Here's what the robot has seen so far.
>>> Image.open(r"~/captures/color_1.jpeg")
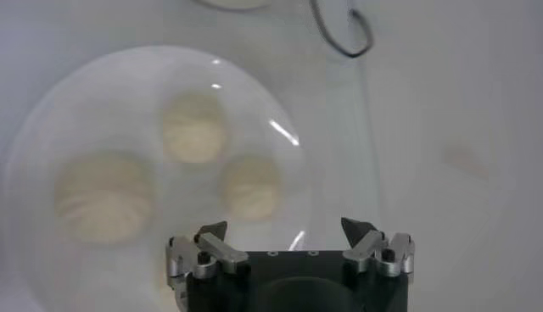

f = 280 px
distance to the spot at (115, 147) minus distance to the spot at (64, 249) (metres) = 0.036
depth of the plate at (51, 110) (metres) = 0.238
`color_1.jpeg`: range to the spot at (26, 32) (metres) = 0.255
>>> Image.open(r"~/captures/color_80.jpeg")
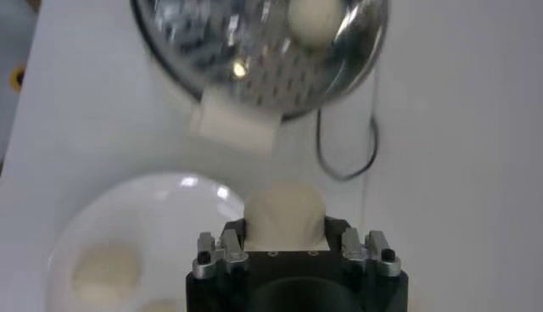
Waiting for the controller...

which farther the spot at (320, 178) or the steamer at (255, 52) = spot at (320, 178)
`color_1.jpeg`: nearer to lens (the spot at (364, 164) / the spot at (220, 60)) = spot at (220, 60)
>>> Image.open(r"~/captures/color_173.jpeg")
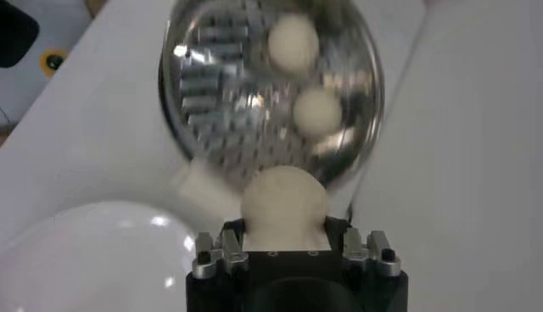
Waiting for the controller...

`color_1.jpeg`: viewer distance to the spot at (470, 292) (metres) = 0.410
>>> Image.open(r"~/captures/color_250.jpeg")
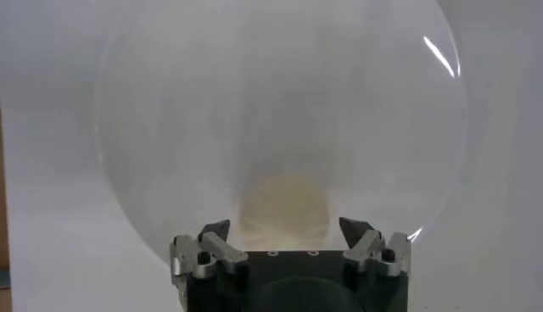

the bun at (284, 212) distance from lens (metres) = 0.259
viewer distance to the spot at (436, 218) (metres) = 0.294
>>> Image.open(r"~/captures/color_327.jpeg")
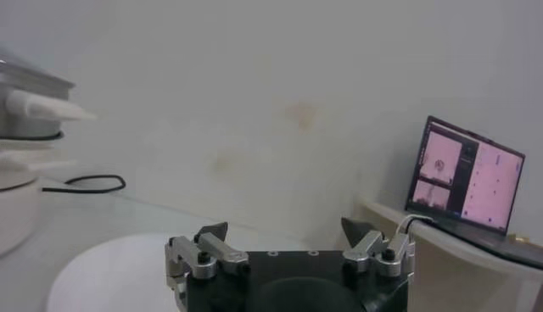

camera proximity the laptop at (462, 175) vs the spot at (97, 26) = spot at (97, 26)
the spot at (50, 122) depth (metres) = 0.329
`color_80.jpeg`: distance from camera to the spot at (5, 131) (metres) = 0.777
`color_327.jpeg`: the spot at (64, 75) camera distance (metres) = 0.618
